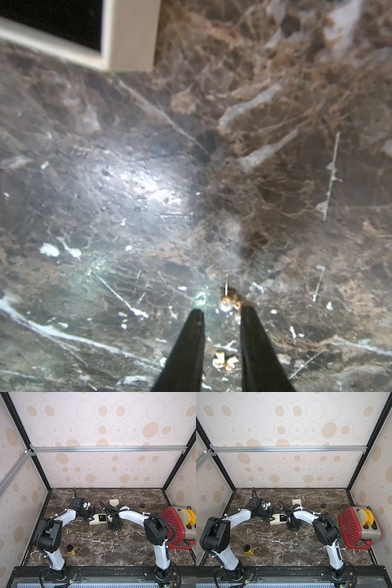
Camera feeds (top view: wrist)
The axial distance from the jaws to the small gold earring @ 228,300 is 20 mm.
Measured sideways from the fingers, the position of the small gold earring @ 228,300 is 3 mm to the right.
